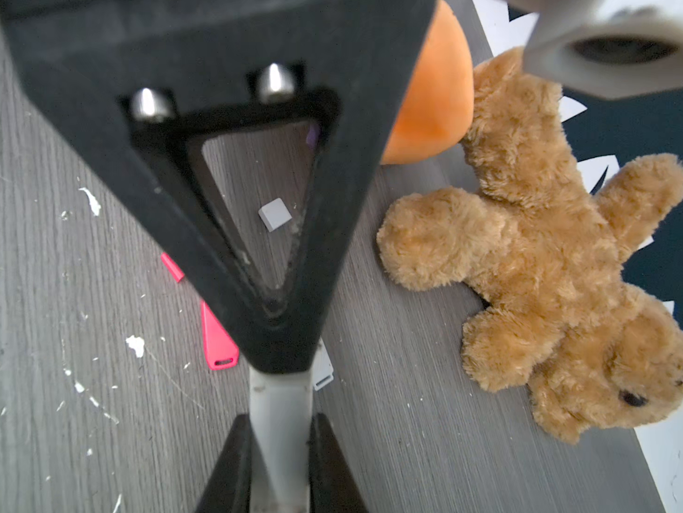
depth to the point at (249,317) (cm) = 6.8
the point at (139,248) range from camera (cm) = 15.4
the point at (507,80) vs the point at (92,360) nearer camera = point at (92,360)
